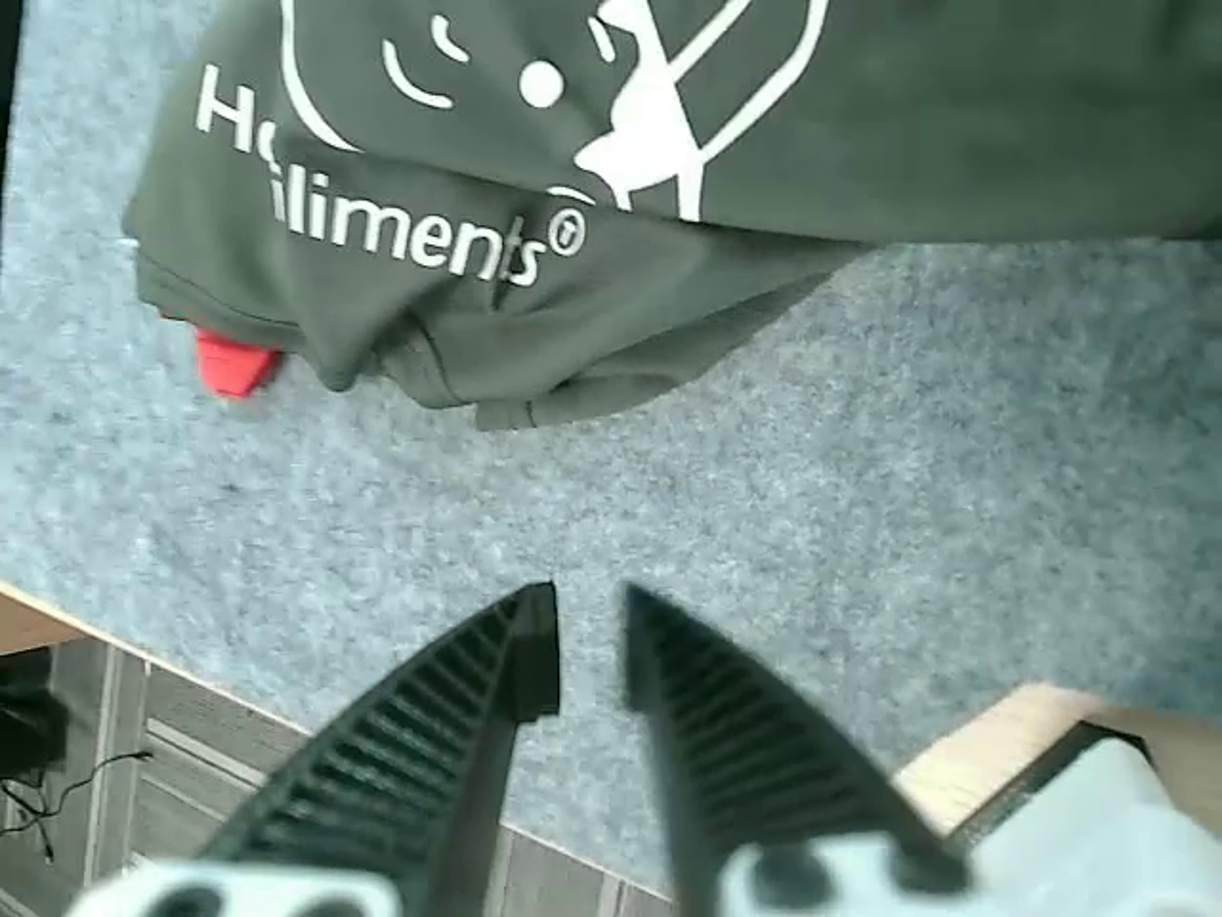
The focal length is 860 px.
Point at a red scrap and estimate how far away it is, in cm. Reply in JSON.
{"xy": [231, 362], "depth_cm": 29.6}
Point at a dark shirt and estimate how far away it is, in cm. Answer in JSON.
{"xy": [573, 191], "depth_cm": 21.1}
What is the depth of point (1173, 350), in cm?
18.9
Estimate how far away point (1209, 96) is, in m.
0.17
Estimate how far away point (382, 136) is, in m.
0.20
